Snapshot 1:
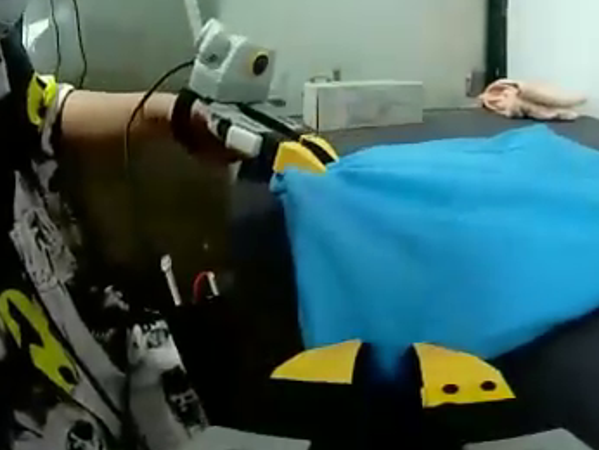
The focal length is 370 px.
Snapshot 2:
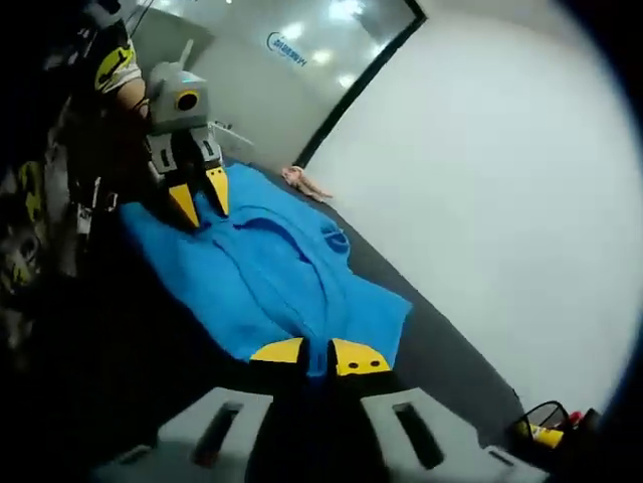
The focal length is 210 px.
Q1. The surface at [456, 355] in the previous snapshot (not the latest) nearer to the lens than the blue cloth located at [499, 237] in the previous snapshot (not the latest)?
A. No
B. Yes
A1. B

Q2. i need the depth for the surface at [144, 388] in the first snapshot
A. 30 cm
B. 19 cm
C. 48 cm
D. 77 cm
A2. A

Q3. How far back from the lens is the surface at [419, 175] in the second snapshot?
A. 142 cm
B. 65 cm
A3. B

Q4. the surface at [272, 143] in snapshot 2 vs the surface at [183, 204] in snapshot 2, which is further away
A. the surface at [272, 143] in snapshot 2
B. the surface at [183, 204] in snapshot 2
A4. A

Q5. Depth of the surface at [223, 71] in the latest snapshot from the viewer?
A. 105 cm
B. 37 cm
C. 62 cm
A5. C

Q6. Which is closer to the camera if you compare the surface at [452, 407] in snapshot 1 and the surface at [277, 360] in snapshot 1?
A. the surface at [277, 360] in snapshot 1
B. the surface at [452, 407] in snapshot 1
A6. B

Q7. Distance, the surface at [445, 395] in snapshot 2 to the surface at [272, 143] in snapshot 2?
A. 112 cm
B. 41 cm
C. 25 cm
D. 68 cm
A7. A

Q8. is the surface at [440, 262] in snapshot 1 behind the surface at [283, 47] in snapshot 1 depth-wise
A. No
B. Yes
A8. A

